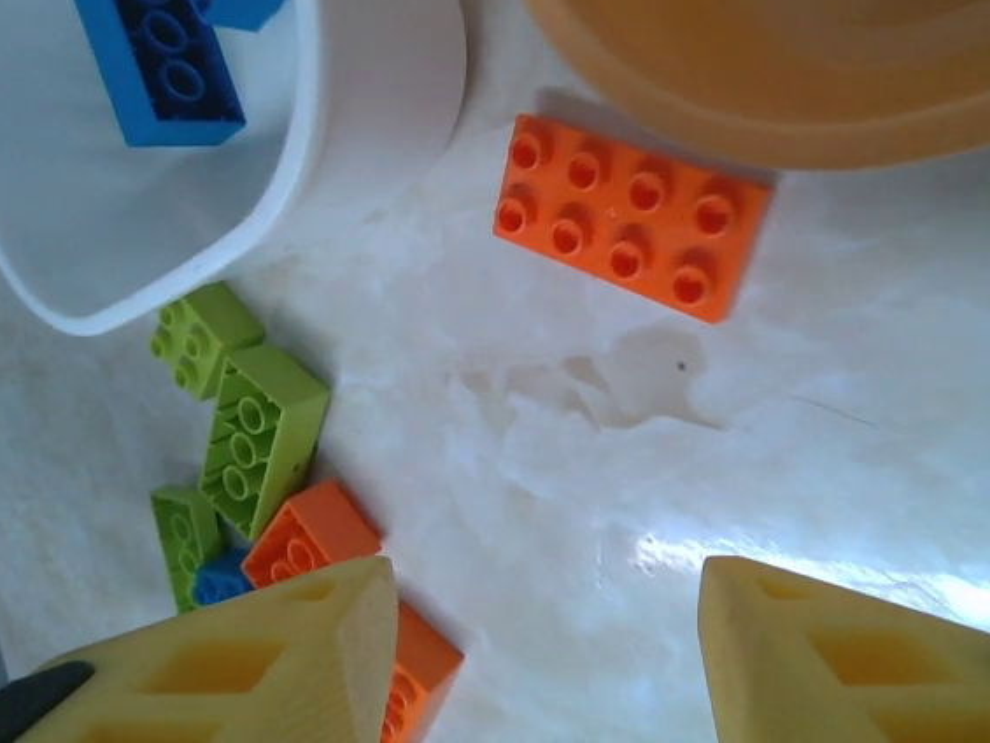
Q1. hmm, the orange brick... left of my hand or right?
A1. Right

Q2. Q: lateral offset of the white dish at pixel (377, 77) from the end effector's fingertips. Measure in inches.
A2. Left by 1.4 inches

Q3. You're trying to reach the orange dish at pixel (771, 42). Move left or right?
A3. Right

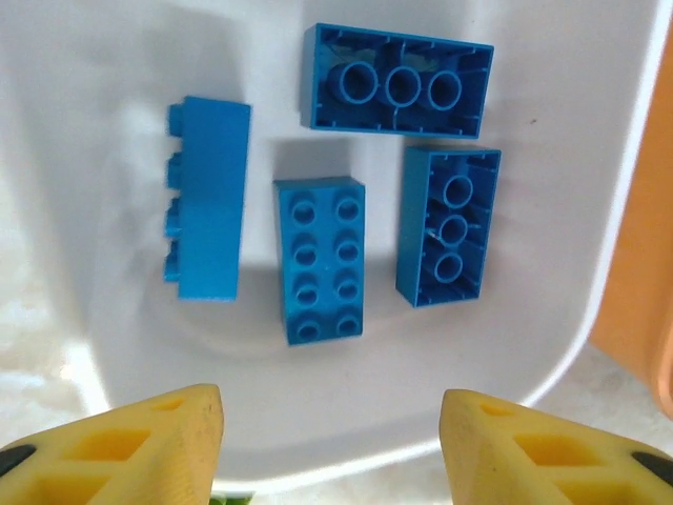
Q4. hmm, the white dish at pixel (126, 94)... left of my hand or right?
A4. Left

